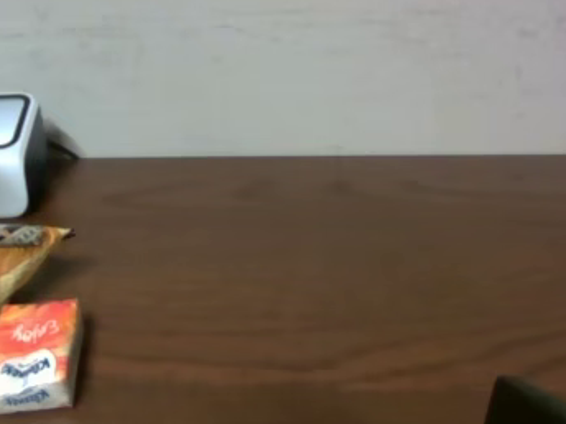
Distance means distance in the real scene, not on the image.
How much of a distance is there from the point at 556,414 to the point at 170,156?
560 millimetres

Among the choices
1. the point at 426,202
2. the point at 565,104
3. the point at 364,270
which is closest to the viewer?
the point at 364,270

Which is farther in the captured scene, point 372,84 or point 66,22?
point 372,84

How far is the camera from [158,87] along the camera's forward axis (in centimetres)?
57.0

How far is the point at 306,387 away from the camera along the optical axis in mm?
312

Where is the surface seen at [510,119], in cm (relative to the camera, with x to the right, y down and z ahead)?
(24.0, -9.8, 61.8)

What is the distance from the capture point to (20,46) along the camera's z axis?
0.537m

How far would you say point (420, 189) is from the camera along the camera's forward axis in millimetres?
549

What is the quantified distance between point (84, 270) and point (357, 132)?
1.122ft

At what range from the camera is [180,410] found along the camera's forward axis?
0.950 feet

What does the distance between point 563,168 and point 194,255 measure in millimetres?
411

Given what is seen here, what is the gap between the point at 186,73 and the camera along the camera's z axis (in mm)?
566

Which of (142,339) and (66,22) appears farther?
(66,22)

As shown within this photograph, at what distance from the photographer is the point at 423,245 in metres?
0.457

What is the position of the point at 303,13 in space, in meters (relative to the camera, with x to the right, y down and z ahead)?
(0.018, -0.196, 0.549)

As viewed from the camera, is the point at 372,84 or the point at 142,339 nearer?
the point at 142,339

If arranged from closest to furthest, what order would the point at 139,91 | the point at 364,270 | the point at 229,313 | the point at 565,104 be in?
the point at 229,313 < the point at 364,270 < the point at 139,91 < the point at 565,104

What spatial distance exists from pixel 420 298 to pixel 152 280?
0.196m

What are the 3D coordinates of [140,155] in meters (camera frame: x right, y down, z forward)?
(-0.165, -0.066, 0.605)

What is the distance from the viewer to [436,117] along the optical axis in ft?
2.006

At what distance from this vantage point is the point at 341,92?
1.935 feet

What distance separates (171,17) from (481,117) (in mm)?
344

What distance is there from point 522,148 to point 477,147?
4.9cm
